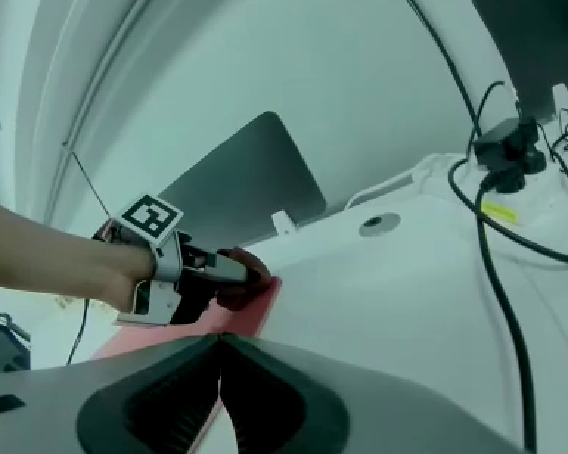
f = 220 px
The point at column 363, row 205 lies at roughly forty-five centimetres from the camera.
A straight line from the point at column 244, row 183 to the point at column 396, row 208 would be thirty-one centimetres long.
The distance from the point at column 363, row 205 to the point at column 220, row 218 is thirty-four centimetres.
